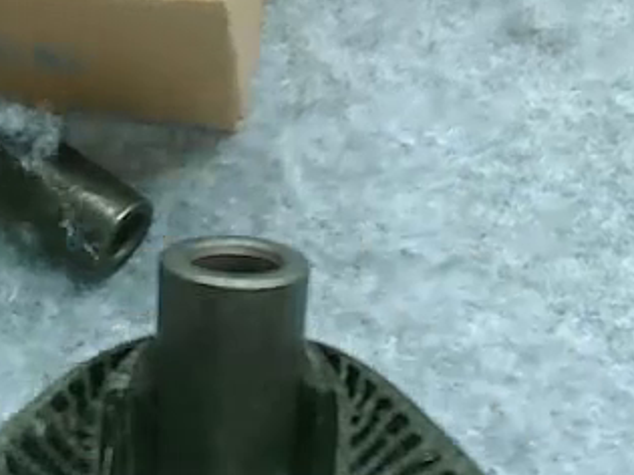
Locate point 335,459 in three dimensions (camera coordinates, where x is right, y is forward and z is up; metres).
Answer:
(0.002, 0.112, -0.027)

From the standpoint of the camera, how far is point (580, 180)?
19.9 centimetres

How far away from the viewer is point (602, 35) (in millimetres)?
212

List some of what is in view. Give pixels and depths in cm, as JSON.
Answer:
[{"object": "sleeve", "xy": [230, 306], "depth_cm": 10.3}]

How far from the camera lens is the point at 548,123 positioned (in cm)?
20.4

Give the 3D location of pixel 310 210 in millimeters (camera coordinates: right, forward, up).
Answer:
(-1, 195, 6)

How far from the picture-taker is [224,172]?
0.20 m

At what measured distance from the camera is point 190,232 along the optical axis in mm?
192

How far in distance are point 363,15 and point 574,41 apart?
0.05m

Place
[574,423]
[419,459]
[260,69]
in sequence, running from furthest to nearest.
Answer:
[260,69] → [574,423] → [419,459]

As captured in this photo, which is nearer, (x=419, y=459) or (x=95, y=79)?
(x=419, y=459)

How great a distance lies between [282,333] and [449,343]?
0.280 ft

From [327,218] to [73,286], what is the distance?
0.06 m

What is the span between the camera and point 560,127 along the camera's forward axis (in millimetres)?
204

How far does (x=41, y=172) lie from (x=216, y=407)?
0.09m

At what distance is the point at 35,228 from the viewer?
184mm

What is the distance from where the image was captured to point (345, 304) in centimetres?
18.8

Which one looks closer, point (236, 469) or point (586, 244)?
point (236, 469)
